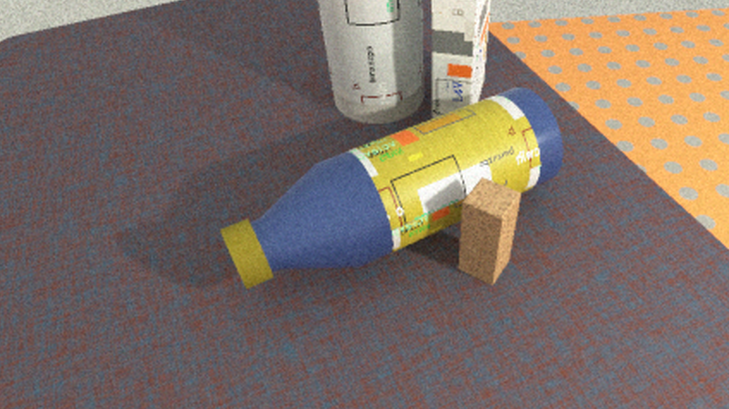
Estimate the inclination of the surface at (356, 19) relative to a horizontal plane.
About 90°.
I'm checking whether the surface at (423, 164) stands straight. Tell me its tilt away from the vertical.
About 63°.
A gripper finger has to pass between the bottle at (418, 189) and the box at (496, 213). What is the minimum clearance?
About 0.2 inches.
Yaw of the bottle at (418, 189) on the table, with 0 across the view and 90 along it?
About 26°.
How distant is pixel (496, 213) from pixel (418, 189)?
About 1.6 inches.
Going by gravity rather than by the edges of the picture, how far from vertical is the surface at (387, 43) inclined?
About 0°.
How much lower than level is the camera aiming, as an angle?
About 47°.
